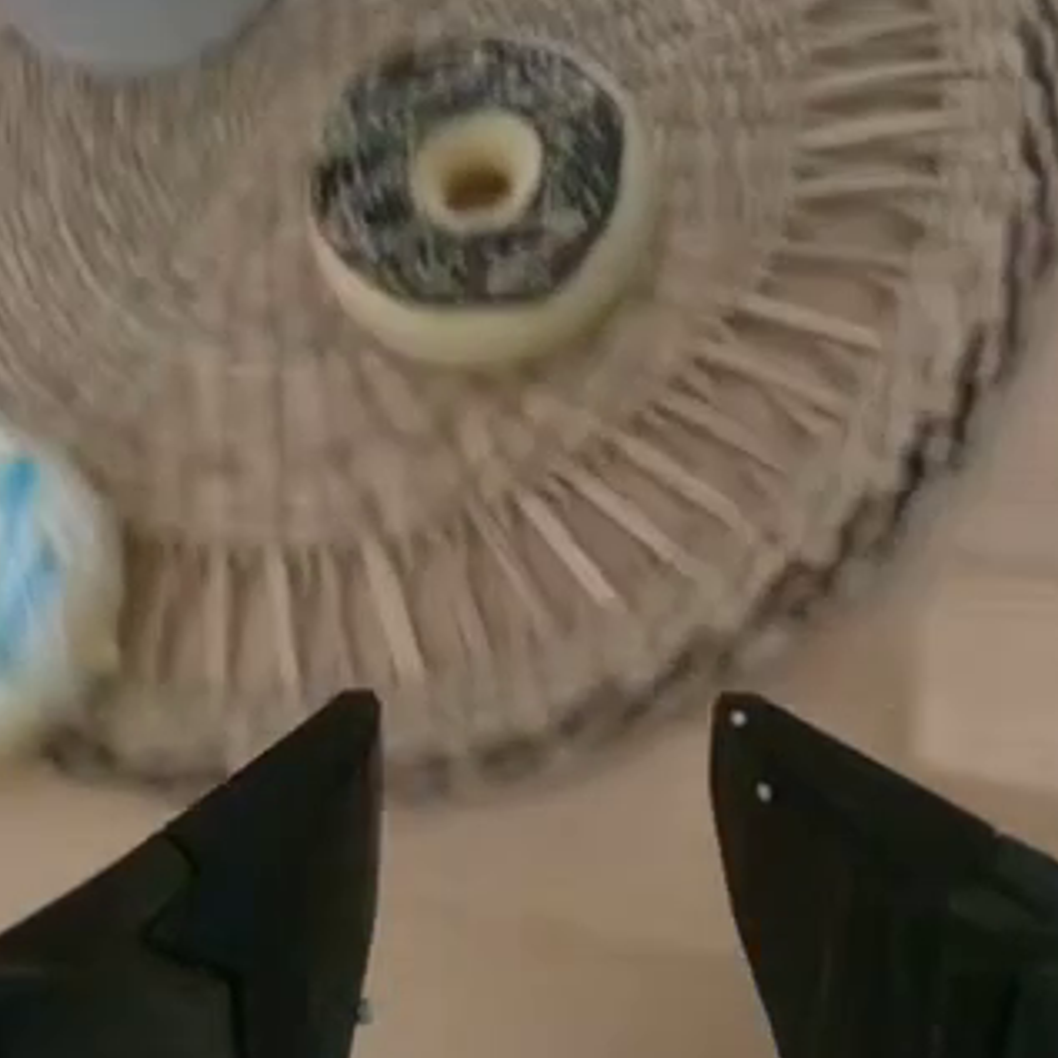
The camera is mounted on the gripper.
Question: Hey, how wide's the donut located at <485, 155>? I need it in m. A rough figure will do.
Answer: Just about 0.08 meters.

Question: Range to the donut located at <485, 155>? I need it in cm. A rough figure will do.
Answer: Around 25 centimeters.

